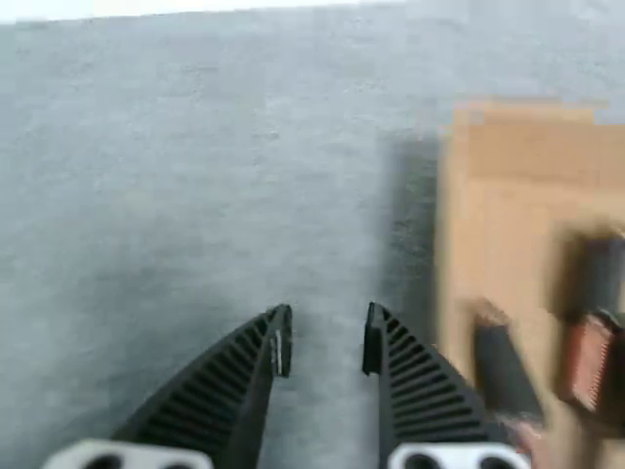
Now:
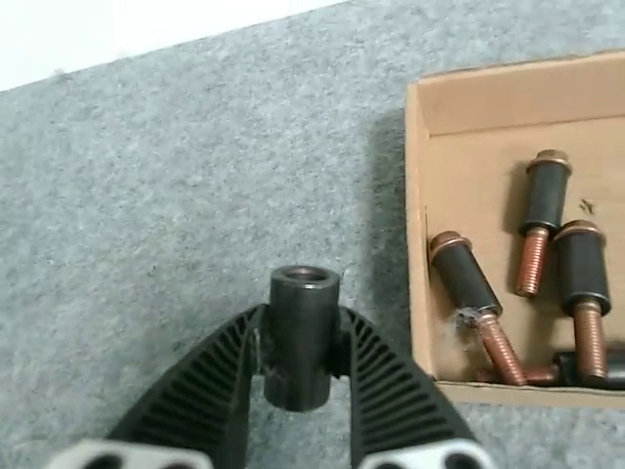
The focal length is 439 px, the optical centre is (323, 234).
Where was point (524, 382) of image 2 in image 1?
out of view
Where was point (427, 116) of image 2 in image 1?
[467, 152]
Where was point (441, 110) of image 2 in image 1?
[486, 148]
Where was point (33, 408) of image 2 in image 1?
out of view
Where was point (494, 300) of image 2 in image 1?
[543, 411]
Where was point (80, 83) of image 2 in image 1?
[51, 38]
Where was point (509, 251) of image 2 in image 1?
[552, 338]
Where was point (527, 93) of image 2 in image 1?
[593, 146]
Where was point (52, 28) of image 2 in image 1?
out of view
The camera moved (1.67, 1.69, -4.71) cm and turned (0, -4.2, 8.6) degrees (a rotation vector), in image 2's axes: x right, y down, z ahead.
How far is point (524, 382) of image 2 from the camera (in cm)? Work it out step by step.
In image 1: out of view, so can't triangulate
Estimated depth ≈ 16.5 cm
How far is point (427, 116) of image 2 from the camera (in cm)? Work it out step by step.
In image 1: (467, 152)
Lens distortion: small
With the camera's turn undone = (467, 152) rotated by (0, 4.2, -8.6) degrees = (489, 126)
Disparity in x = 489 - 427 = 62 px
Pixels from centre = 489 - 323 = 166 px
Depth = (focal length · move right - pixels from centre · move ahead) / disparity = (439 · 1.67 - 166 · (-4.71)) / 62 = (733.13 - (-781.86)) / 62 = 1514.99 / 62 = 24.4 cm
